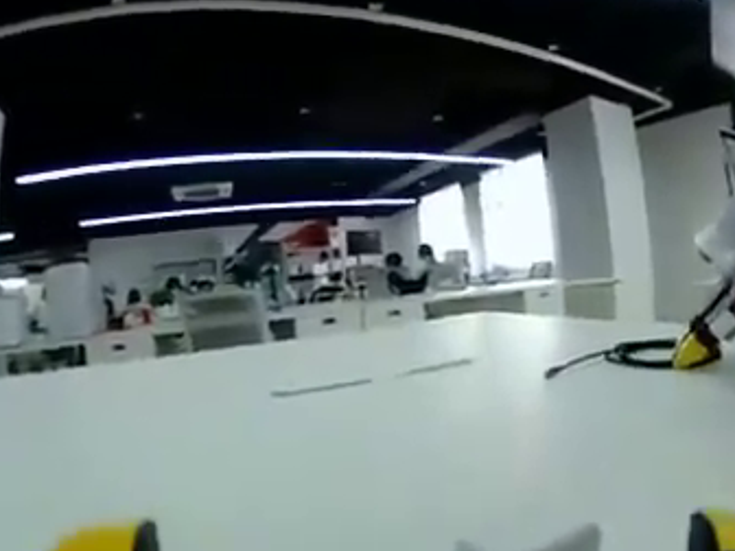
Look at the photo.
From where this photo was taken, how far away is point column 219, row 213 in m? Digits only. 6.23
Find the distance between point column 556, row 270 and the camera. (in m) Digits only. 4.64
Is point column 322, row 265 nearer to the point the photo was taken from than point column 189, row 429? No.
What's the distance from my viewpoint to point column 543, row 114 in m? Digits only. 4.76
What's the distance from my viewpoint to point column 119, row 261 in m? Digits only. 5.92
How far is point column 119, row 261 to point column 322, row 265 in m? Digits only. 2.99
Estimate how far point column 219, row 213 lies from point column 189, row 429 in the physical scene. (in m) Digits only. 6.18
